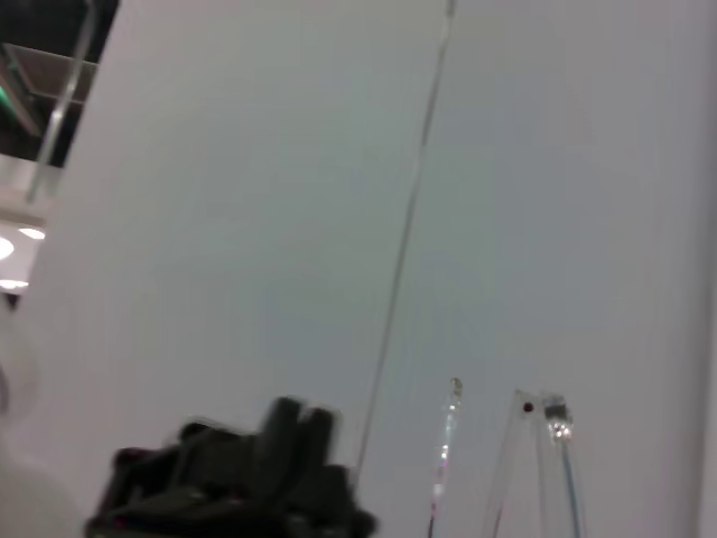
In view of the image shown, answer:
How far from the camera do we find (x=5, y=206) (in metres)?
4.321

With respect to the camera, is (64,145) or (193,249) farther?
(64,145)

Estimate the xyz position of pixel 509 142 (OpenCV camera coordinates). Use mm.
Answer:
(190, -172, 906)

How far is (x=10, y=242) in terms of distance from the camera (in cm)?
418.2

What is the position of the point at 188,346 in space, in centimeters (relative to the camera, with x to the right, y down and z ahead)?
(-20.8, 8.8, 79.5)

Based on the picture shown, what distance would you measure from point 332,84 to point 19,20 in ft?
14.275

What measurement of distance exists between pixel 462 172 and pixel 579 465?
39.3 cm

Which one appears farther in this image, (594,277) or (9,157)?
(9,157)

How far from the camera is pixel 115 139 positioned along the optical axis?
834 mm

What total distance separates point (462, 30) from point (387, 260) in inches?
13.47

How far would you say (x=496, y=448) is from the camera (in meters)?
0.822

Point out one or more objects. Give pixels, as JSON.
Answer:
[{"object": "clear temples", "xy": [551, 448]}]

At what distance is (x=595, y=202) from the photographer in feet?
2.934

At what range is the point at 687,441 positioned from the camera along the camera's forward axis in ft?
2.598

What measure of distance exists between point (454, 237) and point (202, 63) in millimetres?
393

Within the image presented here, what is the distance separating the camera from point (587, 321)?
2.819 feet

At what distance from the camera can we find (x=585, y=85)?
931 mm
